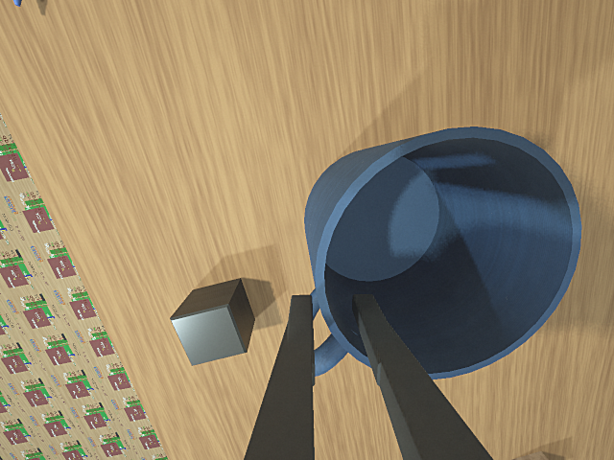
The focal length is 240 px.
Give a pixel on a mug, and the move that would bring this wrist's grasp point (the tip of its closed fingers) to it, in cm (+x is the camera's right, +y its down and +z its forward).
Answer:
[442,245], offset (7.2, -2.2, 4.3)

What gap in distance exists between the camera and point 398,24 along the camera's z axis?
0.420 ft

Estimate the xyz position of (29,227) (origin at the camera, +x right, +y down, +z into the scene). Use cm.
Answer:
(-104.6, -0.9, 89.9)

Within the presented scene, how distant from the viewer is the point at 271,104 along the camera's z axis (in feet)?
0.441

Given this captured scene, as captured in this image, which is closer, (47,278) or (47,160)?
(47,160)

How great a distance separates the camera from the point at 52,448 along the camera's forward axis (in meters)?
1.177

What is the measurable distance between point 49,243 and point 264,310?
122.1 cm

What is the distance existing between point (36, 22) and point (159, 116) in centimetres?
6.8

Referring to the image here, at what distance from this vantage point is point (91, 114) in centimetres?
13.1

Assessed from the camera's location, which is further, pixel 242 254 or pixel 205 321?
pixel 242 254

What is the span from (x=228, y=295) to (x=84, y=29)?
156mm

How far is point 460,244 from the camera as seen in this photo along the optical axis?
133 millimetres

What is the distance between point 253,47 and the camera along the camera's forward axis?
127 millimetres

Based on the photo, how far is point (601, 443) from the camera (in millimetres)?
224

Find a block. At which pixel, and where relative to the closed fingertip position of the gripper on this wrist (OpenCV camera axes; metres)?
(215, 322), offset (-0.061, 0.019, 0.028)

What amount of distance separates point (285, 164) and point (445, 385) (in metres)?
0.215

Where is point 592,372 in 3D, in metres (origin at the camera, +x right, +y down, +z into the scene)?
(0.239, 0.119, 0.200)

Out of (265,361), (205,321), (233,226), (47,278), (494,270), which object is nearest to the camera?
(494,270)

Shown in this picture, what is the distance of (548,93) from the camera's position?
0.141m
